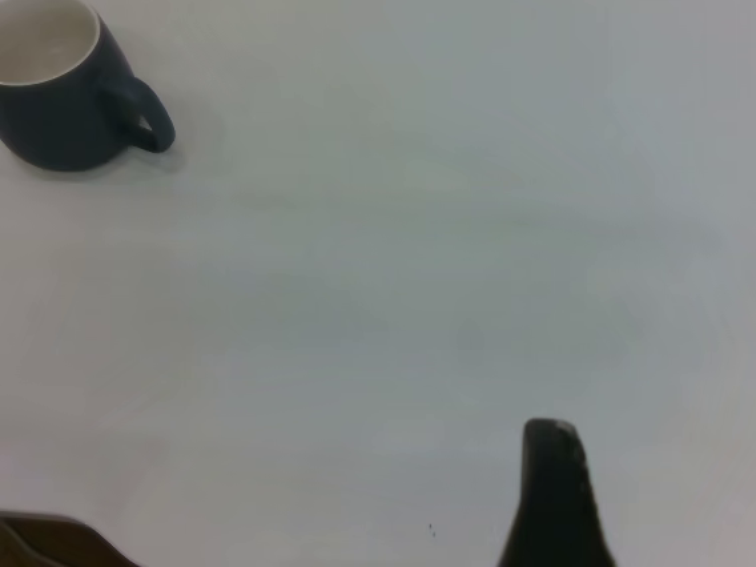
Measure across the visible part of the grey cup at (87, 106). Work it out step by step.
True span ≈ 10.9 cm
Endpoints: (87, 7), (87, 169)
Span in pixels = 169 - 7 = 162 px
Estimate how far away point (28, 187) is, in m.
0.553
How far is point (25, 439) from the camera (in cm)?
47.1
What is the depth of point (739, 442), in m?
0.475
